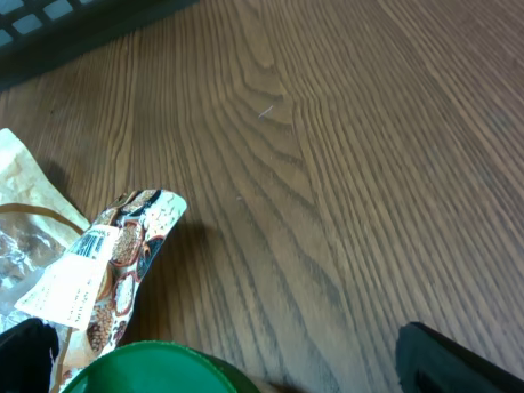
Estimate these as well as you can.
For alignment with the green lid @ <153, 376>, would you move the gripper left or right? left
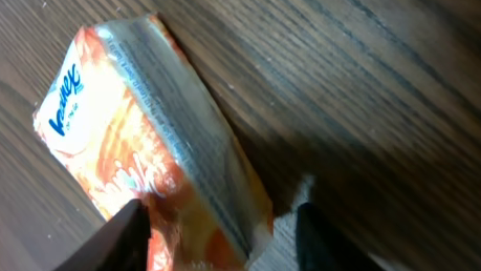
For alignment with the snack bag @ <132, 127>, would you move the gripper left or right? left
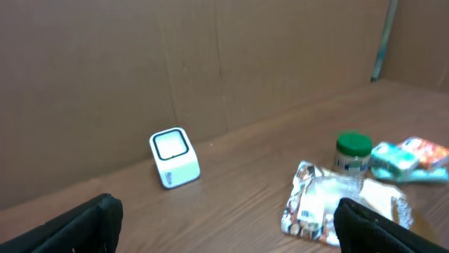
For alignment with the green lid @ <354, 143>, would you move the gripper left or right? right
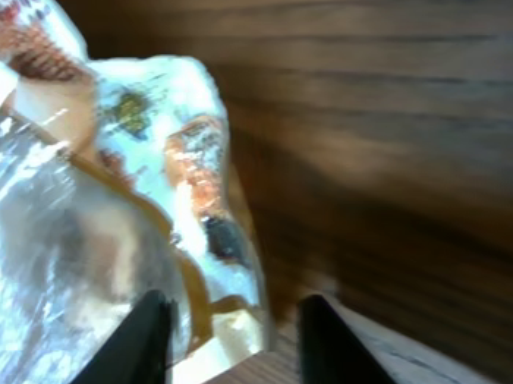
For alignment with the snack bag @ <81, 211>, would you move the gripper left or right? left
